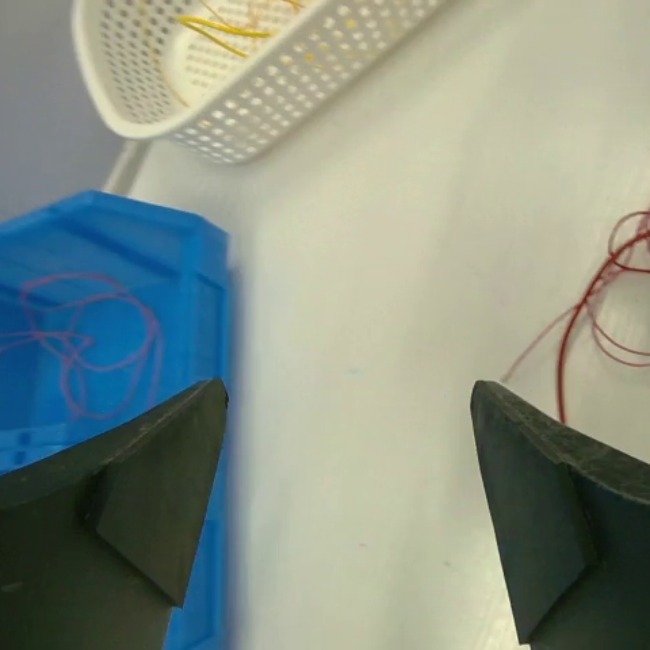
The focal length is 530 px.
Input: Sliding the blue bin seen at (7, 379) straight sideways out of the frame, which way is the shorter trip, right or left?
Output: left
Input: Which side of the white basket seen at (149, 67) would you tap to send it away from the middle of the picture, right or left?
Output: right
